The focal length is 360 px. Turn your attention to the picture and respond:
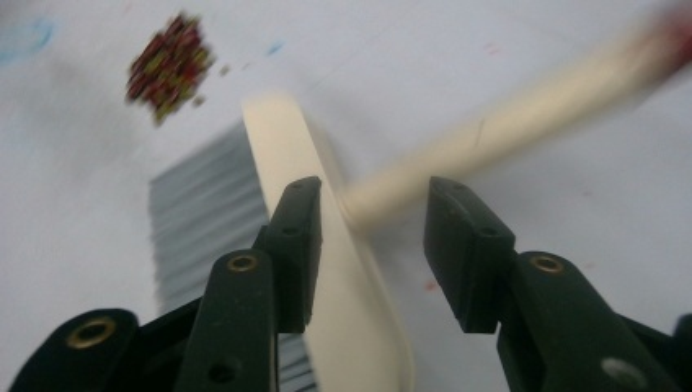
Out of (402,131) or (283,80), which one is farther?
(283,80)

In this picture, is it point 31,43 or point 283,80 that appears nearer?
point 283,80

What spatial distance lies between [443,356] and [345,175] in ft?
0.319

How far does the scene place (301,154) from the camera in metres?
0.170

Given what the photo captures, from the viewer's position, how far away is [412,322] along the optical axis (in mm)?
155

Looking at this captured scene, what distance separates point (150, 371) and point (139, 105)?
0.213 meters

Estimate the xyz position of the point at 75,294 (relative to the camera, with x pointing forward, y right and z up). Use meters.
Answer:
(0.175, -0.134, -0.049)

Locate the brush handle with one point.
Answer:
(524, 106)

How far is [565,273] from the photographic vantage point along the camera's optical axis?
6.7cm

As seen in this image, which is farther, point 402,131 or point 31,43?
point 31,43

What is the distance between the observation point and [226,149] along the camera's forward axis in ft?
0.669

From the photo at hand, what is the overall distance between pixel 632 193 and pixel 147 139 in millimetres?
263

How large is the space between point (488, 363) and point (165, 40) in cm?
28.0

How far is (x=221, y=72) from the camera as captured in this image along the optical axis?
0.231m

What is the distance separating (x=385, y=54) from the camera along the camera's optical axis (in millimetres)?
223

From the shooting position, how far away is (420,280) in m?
0.162

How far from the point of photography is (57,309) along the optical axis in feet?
0.568

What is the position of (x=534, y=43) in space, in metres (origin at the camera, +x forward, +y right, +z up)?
(0.214, 0.116, 0.094)
